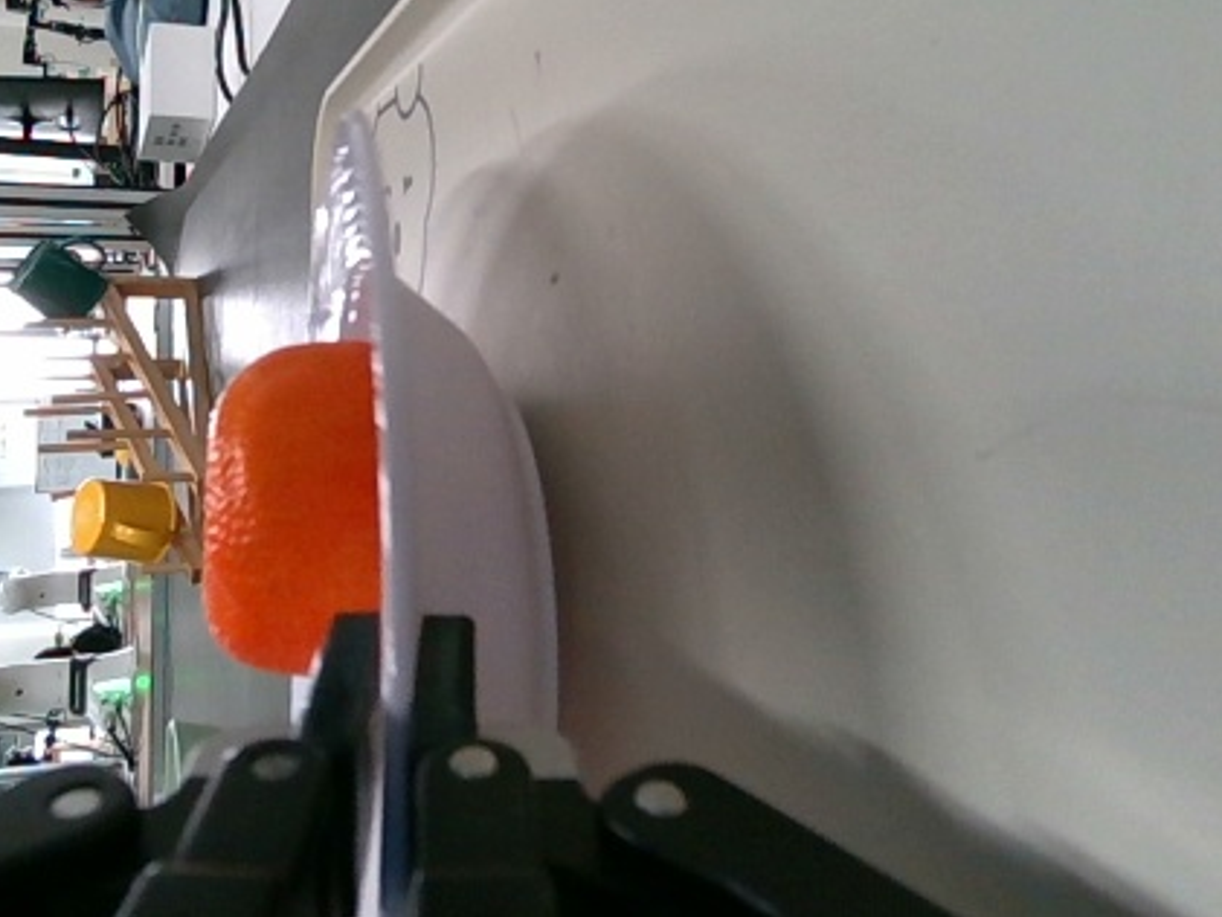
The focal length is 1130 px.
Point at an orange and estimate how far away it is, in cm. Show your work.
Pixel: (288, 483)
Edges: (291, 346), (291, 671)
Size in pixels = 671 − 346 = 325 px
True size ≈ 6.1 cm
Depth = focal length × true size ÷ size in pixels = 1130 × 6.1 ÷ 325 = 21.2 cm
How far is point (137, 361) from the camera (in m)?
1.010
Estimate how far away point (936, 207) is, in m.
0.126
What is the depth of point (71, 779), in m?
0.111
